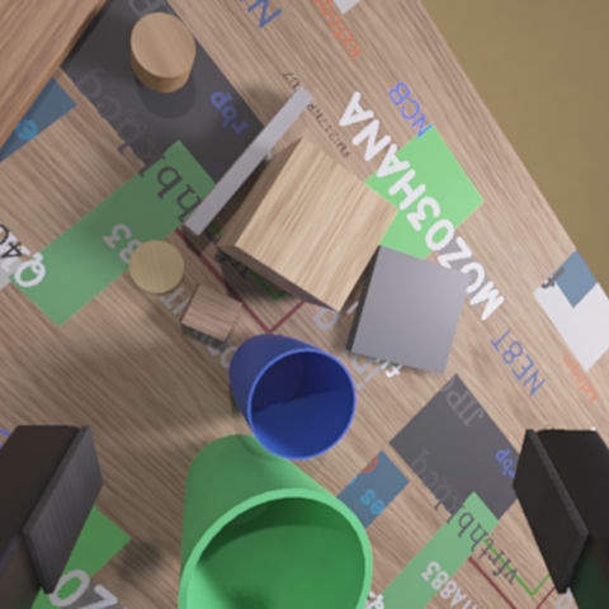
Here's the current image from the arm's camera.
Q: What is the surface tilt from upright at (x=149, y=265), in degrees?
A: 90
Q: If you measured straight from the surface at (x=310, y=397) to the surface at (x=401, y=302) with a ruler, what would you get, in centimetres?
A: 7.3
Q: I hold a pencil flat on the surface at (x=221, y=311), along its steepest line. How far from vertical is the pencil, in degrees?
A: 90
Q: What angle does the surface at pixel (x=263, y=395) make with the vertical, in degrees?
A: 90
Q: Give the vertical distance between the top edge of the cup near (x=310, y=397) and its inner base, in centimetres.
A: 6.4
